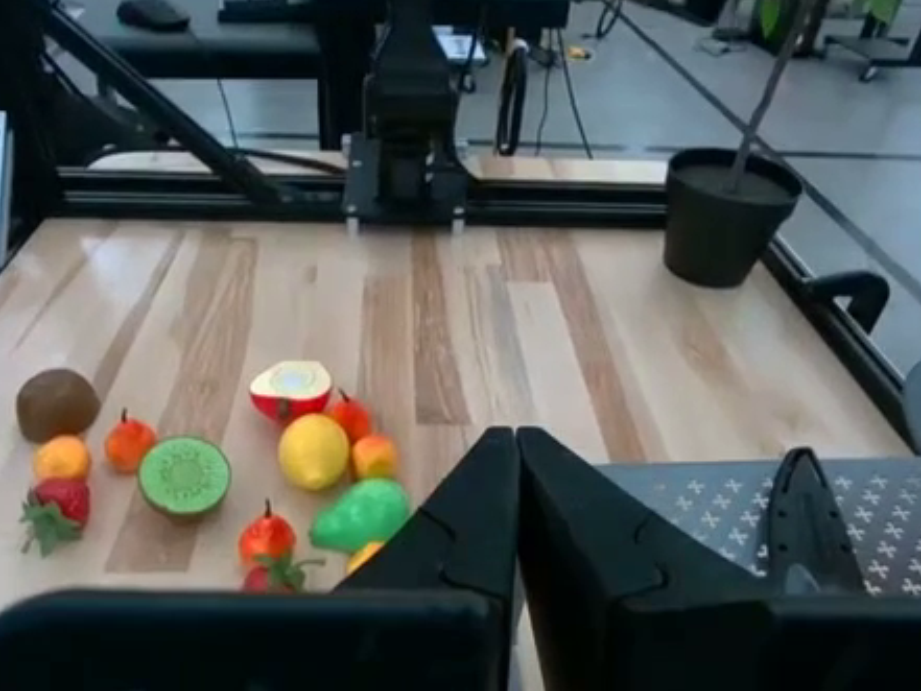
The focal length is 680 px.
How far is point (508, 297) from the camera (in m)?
0.615
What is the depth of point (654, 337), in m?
0.584
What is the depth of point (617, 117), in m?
3.535
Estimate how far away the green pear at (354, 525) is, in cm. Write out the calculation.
Real size ≈ 5.4 cm
Edges: (327, 548), (399, 489)
Size in pixels = √((399 - 327)² + (548 - 489)²) = 93 px
Distance = focal length · real size / size in pixels = 680 · 5.4 / 93 = 39.5 cm
